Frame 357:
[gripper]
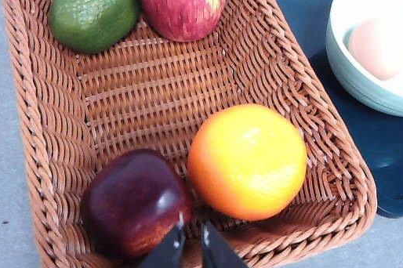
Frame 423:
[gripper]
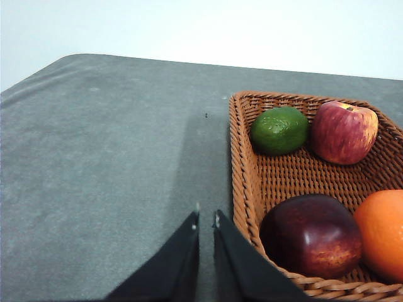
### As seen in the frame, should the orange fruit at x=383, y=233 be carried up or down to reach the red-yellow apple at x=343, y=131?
up

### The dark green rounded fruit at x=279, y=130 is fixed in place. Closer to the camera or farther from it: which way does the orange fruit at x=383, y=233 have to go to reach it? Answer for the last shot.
farther

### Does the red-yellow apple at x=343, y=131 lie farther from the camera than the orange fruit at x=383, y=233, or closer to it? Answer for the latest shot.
farther

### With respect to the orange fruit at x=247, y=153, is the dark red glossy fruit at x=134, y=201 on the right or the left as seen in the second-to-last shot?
left

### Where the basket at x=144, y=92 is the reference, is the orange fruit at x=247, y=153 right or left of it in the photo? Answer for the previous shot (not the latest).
right

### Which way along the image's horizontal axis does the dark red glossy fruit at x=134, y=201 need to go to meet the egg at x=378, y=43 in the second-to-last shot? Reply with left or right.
right

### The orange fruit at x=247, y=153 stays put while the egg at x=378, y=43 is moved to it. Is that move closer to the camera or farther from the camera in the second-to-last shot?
closer

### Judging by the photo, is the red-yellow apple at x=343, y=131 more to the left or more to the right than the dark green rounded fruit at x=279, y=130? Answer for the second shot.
right

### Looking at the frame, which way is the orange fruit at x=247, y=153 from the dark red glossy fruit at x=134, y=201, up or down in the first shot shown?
up

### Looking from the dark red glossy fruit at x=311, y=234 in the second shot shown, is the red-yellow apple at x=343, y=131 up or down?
up

